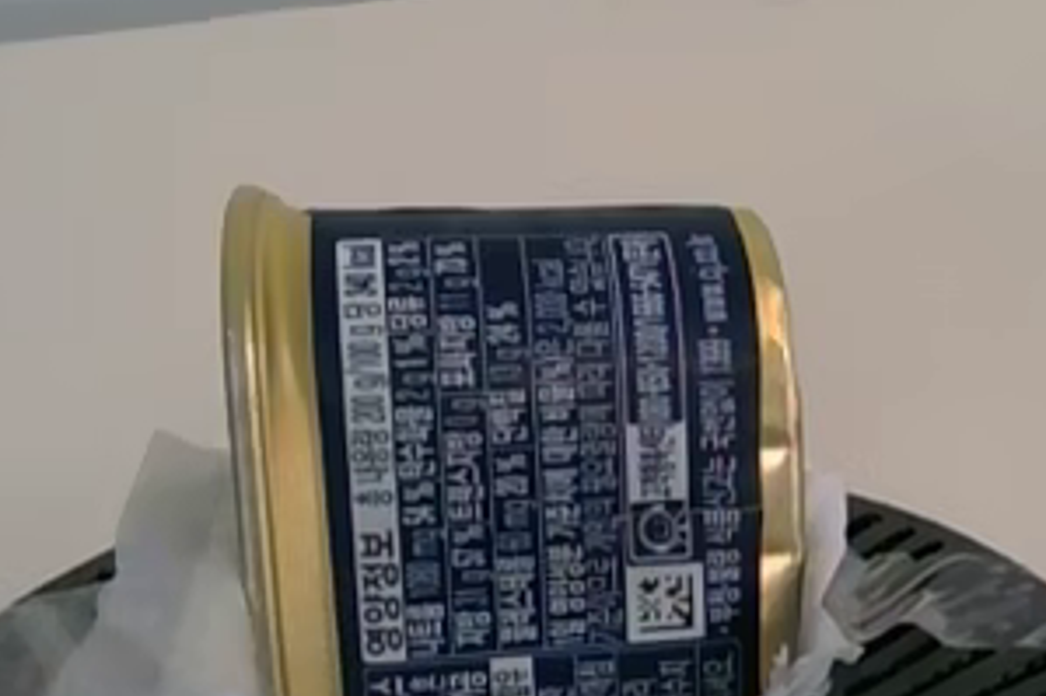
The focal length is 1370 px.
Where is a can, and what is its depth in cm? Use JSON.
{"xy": [512, 421], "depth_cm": 10.6}
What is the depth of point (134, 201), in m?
0.357
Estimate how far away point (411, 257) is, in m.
0.105
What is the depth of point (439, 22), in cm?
42.8
